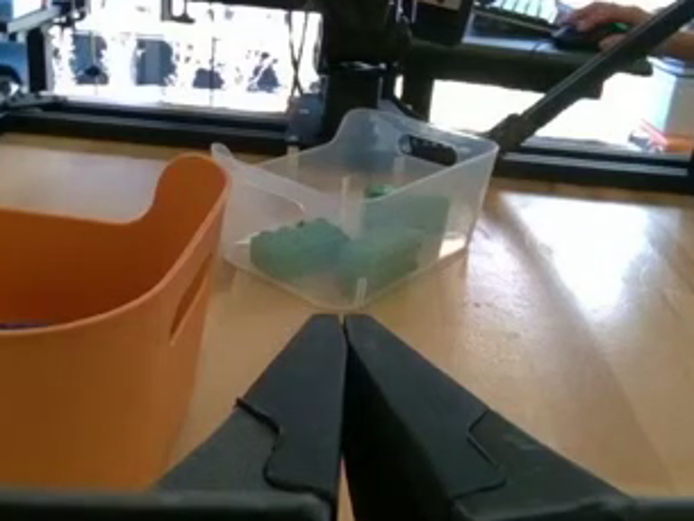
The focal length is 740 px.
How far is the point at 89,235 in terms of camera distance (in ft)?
1.274

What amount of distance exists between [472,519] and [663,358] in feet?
1.539

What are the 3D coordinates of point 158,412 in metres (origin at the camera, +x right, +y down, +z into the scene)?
(-0.072, 0.058, 0.277)

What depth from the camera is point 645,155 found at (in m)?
0.820

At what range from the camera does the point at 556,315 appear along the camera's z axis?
1.712ft

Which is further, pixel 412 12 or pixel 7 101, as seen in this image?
pixel 7 101

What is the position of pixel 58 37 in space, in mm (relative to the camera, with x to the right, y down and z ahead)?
(-939, -724, 2267)

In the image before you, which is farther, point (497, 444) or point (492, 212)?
point (492, 212)

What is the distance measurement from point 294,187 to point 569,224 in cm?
30.6

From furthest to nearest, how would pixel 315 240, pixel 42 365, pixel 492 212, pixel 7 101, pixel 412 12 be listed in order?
pixel 7 101
pixel 492 212
pixel 412 12
pixel 315 240
pixel 42 365

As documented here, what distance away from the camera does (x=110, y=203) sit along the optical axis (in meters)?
0.607

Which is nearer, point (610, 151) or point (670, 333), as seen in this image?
point (670, 333)

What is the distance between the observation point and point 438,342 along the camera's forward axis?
1.544ft

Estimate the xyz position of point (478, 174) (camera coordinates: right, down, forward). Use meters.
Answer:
(0.099, -0.067, 0.576)

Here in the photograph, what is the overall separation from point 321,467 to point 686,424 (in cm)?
41.3

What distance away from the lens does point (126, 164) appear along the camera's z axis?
696 millimetres

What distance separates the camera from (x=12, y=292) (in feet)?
1.321

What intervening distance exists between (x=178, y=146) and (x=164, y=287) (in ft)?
1.758

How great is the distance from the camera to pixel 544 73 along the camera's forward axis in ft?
3.598

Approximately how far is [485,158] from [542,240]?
10.7cm

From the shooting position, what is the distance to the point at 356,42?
58.4 centimetres

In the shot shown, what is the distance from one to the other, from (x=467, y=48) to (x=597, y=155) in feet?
1.239

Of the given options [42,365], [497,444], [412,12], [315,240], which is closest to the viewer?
[497,444]
